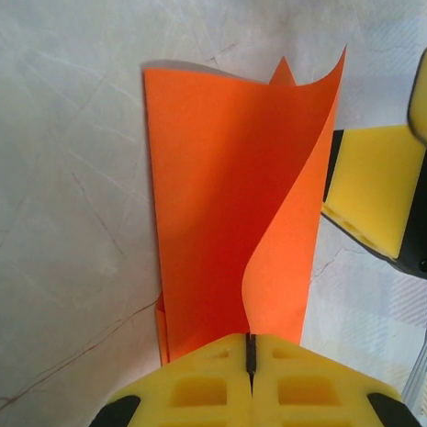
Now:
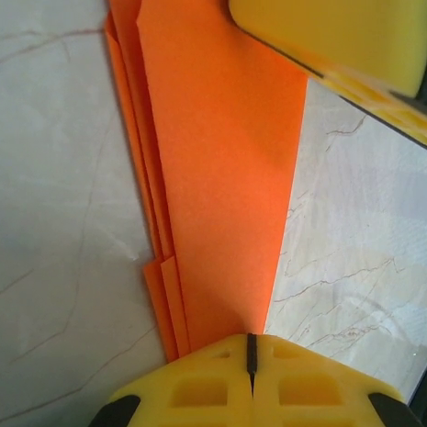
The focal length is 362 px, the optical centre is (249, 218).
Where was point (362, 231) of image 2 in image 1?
hidden
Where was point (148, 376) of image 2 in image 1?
on the gripper
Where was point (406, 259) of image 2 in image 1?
hidden
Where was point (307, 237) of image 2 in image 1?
hidden
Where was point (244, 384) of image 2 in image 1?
on the gripper
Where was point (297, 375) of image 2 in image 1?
on the gripper
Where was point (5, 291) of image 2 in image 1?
out of view
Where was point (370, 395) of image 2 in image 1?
on the gripper
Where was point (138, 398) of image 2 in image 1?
on the gripper
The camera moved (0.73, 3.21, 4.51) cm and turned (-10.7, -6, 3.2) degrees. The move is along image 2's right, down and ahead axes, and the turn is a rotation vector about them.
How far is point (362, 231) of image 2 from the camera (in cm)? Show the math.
Match in image 1: hidden, so can't triangulate
Depth by eye ≈ 14.6 cm
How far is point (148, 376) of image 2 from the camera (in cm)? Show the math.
Match in image 1: it moves with the camera, so can't triangulate
Depth by eye ≈ 7.0 cm
